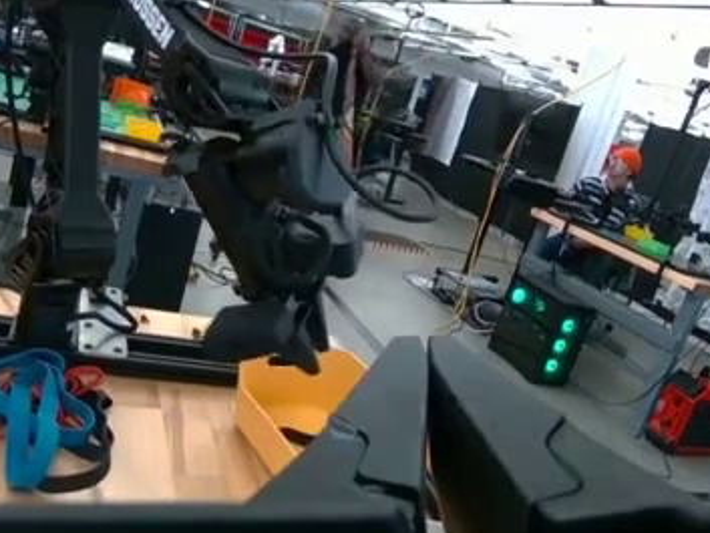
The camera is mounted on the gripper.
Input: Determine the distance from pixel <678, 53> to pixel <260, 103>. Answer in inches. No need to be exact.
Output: 207 in
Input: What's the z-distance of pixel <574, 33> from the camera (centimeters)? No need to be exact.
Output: 513 cm
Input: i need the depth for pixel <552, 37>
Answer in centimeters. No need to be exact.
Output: 519 cm
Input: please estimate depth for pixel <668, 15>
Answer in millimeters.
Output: 4856 mm
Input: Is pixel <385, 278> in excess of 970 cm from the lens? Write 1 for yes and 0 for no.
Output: 0
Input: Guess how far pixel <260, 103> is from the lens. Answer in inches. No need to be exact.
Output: 20 in
